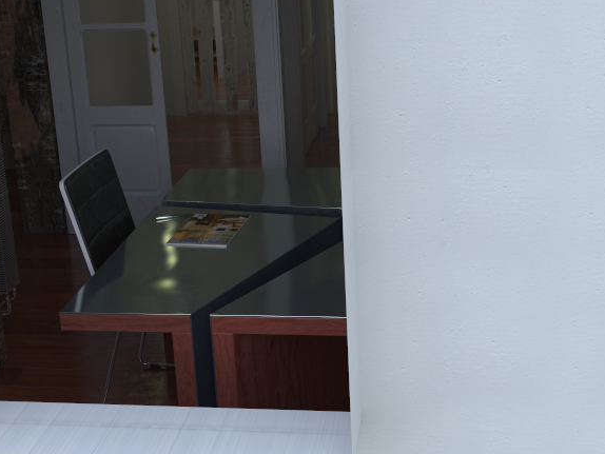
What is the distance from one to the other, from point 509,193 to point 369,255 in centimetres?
33

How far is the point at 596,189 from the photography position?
1.89 metres

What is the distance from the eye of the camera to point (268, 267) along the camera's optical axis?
3057 mm

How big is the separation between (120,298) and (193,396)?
0.36 metres

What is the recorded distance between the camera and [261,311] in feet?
8.96

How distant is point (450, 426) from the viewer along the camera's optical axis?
7.00 ft

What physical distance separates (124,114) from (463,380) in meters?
3.39

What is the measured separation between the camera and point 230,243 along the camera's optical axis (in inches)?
128

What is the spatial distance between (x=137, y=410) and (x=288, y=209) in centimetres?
150

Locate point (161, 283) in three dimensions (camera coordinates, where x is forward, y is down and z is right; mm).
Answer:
(2955, 174, -437)

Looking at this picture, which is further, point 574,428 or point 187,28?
point 187,28

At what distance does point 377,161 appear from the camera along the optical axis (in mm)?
1943

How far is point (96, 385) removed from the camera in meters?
3.74

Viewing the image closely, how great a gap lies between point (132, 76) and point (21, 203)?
102 cm

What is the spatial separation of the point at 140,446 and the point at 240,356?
73 centimetres

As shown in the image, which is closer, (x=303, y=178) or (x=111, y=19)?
(x=303, y=178)

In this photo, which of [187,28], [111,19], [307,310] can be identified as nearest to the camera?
[307,310]

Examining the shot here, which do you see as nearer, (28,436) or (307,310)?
(28,436)

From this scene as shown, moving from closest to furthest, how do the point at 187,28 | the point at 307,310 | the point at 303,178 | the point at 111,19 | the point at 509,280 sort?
1. the point at 509,280
2. the point at 307,310
3. the point at 303,178
4. the point at 111,19
5. the point at 187,28

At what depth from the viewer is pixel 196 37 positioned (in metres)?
10.5

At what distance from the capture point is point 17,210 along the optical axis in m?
5.80

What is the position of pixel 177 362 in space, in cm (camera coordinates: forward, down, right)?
(280, 39, -36)

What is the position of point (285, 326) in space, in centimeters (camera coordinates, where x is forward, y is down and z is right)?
(270, 28, -5)
